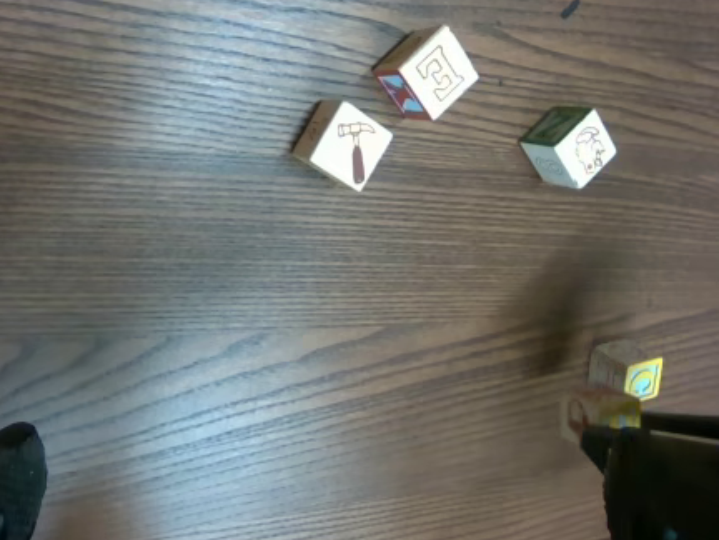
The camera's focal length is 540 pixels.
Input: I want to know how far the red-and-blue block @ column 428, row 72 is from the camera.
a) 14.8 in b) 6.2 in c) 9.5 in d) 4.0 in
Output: c)
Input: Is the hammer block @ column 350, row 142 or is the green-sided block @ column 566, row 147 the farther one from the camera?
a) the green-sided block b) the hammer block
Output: a)
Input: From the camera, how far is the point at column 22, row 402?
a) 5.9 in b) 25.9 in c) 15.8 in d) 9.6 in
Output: d)
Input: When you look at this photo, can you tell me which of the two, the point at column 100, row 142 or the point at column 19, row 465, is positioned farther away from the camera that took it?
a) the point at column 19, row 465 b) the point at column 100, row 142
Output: b)
